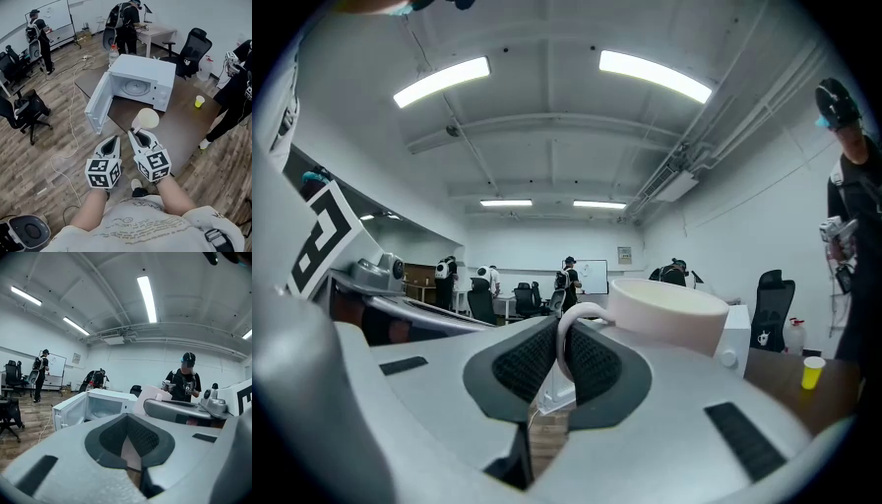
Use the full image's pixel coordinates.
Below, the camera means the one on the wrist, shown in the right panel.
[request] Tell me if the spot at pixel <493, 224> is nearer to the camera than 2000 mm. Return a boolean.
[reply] False
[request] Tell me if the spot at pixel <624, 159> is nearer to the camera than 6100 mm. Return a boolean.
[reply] True
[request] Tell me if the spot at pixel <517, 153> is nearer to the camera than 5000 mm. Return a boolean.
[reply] True
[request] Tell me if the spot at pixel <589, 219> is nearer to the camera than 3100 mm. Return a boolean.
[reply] False
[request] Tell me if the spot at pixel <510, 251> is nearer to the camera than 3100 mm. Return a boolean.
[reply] False
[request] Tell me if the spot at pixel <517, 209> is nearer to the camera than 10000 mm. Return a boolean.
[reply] True
